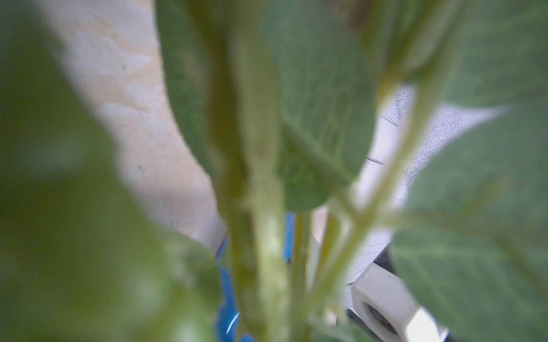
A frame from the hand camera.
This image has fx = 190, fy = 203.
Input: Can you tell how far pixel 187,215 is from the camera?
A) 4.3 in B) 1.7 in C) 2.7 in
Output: A) 4.3 in
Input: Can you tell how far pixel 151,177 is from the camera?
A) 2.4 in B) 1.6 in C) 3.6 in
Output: C) 3.6 in
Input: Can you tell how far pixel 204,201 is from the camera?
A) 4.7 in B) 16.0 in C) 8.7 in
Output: A) 4.7 in
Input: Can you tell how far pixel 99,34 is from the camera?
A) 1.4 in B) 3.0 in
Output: B) 3.0 in
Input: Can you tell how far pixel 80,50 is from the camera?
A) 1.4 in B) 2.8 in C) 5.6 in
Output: B) 2.8 in
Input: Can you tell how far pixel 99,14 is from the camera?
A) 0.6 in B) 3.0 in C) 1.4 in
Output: B) 3.0 in
